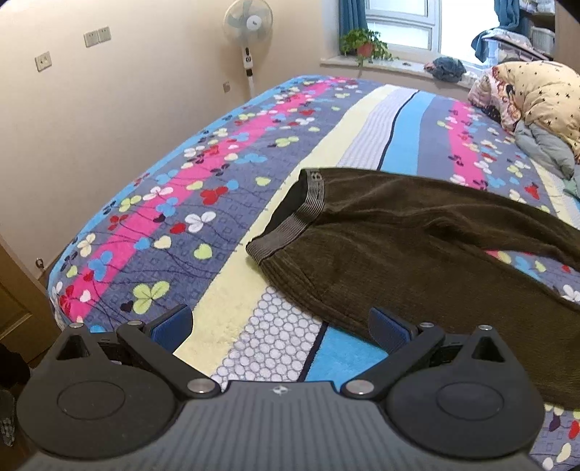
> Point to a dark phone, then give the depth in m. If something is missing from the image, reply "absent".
absent
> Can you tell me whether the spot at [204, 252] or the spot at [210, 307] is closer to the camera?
spot at [210, 307]
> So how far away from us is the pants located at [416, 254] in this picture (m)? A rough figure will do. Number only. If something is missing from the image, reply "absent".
0.43
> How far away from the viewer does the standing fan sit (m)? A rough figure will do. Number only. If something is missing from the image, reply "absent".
1.51
